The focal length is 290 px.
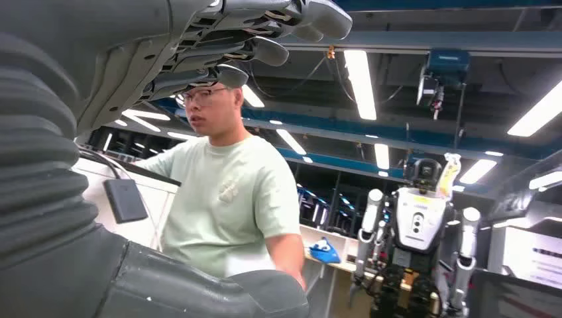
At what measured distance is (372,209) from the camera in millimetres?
1822

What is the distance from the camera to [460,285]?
5.102ft

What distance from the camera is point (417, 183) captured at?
180.7 centimetres

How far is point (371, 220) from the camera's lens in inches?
71.04
